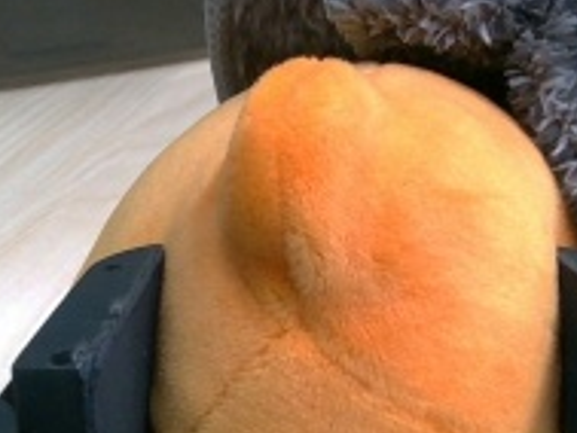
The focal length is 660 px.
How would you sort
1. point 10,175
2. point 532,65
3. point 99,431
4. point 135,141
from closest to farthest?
point 99,431 → point 532,65 → point 10,175 → point 135,141

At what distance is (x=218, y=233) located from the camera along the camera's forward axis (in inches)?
3.39

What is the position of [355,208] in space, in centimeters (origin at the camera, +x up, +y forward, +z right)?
(0.1, 8.0, 0.8)

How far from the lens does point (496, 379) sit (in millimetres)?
78

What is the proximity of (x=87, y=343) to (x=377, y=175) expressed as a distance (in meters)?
0.039

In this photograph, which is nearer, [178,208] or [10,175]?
[178,208]

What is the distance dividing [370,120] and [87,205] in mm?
195

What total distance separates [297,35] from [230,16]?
0.014 meters

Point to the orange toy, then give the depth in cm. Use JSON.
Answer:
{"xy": [364, 343], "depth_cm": 7.7}

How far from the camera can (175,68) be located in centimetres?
34.0

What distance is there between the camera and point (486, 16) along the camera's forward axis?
0.115 meters

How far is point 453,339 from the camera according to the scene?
0.078 metres

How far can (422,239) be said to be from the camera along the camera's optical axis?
8.1 centimetres

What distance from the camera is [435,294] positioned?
0.079 metres

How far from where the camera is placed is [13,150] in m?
0.276

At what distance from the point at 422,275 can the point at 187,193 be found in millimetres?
36

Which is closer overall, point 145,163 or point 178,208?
point 178,208

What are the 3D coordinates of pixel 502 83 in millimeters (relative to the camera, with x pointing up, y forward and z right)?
(24, 122, 39)
